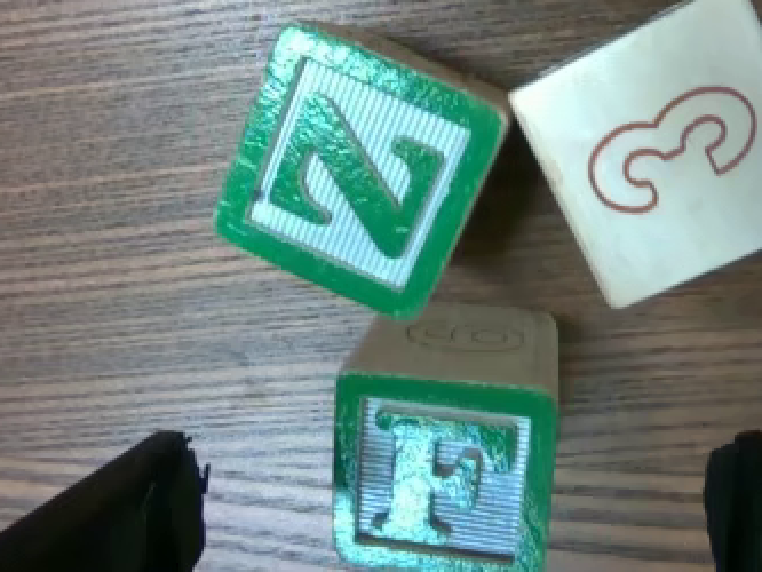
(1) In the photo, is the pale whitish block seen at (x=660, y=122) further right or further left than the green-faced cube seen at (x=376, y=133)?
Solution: right
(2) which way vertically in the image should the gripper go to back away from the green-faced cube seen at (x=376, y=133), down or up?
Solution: down
